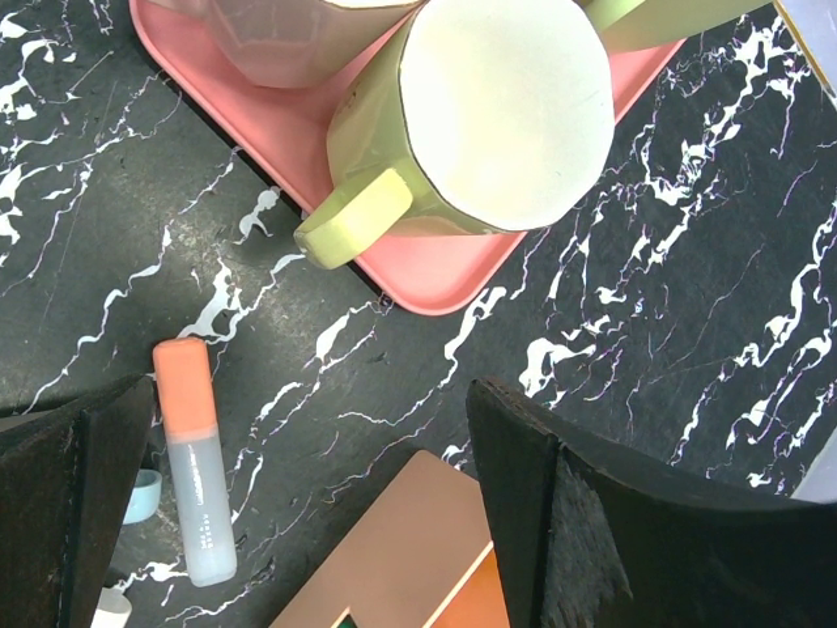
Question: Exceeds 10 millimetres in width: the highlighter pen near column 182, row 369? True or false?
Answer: True

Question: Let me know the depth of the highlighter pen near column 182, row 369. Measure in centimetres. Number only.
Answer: 25.1

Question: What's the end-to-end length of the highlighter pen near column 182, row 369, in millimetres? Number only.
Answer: 117

